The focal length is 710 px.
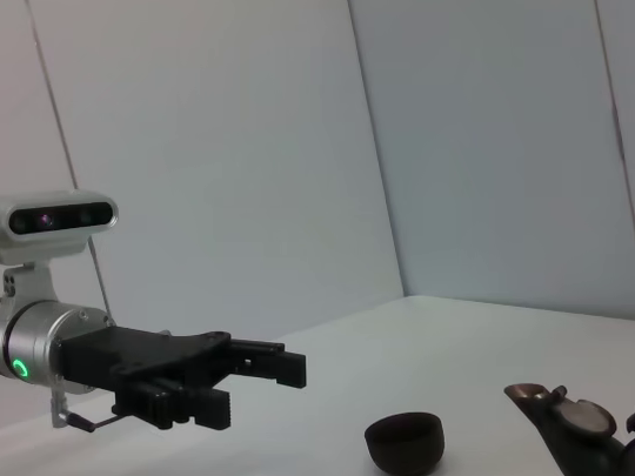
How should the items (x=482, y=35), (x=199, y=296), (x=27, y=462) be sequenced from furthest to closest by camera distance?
(x=199, y=296), (x=482, y=35), (x=27, y=462)

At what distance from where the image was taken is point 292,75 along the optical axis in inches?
36.02

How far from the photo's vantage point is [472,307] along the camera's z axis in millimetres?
867

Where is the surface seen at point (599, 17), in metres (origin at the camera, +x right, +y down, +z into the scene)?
(0.250, -0.196, 0.647)

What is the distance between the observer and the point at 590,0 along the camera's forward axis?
2.132 ft

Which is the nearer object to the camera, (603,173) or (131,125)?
(603,173)

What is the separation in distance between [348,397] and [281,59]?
46.5 cm

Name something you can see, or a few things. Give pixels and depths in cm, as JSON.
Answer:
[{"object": "teacup", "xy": [405, 443], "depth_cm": 44.8}, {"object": "spout", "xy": [563, 423], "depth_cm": 28.8}]

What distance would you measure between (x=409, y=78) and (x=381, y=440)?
1.767 feet

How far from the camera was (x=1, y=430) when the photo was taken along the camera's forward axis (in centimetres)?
75.8

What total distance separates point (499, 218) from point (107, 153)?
0.451m

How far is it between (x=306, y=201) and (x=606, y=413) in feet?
2.186

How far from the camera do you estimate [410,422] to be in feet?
1.561

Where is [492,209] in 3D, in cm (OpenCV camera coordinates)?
(20.0, -3.2, 82.2)

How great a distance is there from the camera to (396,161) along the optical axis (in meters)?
0.952

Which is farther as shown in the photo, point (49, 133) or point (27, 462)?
point (49, 133)

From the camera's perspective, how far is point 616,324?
68.5 cm

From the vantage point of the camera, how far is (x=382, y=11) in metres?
0.899
